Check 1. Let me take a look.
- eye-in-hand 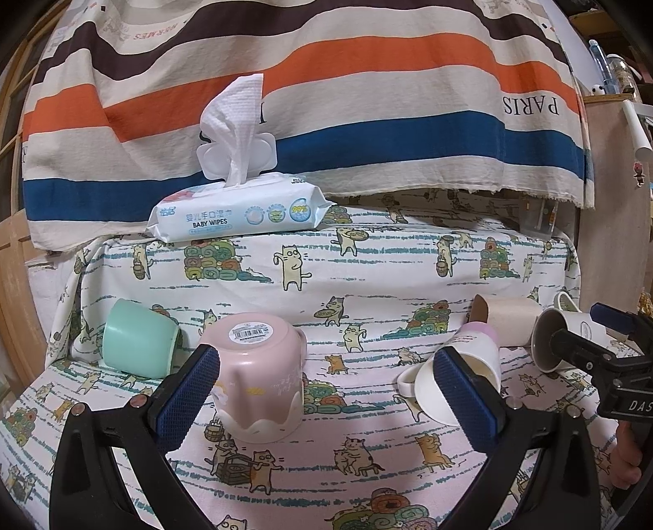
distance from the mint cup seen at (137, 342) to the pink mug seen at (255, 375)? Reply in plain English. Just about 0.178 m.
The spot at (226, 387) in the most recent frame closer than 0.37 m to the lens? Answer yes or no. yes
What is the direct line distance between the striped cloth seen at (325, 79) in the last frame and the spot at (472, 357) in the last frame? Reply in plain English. 0.369 m or so.
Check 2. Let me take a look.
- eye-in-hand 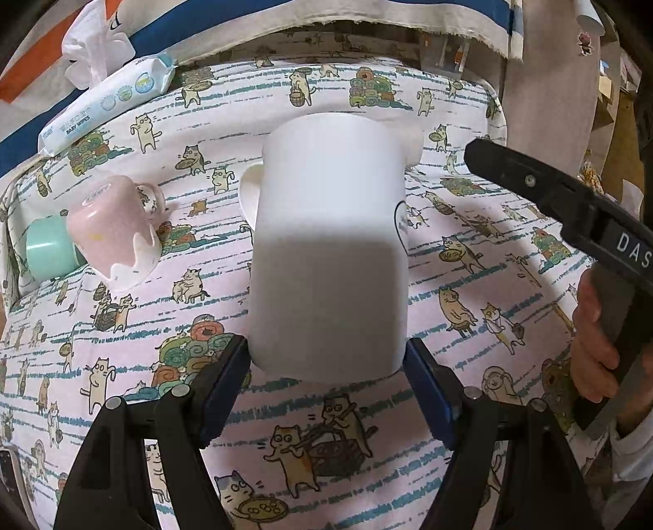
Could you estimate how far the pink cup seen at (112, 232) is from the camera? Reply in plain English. Approximately 0.158 m.
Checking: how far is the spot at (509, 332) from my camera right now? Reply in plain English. Roughly 0.153 m.
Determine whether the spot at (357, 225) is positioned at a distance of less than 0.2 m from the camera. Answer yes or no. yes
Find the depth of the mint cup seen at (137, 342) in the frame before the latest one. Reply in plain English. The mint cup seen at (137, 342) in the frame before the latest one sits about 0.219 m away.
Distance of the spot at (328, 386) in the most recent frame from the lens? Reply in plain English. 0.138 m.
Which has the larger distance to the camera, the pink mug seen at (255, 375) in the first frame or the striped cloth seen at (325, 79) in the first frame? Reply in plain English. The striped cloth is the more distant one.
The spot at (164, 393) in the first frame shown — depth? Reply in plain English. 0.065 m, roughly.
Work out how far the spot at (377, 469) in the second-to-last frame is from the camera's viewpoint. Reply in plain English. Estimated at 0.145 m.
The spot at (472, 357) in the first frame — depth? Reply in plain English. Roughly 0.169 m from the viewpoint.
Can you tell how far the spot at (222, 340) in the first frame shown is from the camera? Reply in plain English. 0.171 m, roughly.
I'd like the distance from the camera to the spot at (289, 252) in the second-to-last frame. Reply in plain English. Its depth is about 0.283 m.
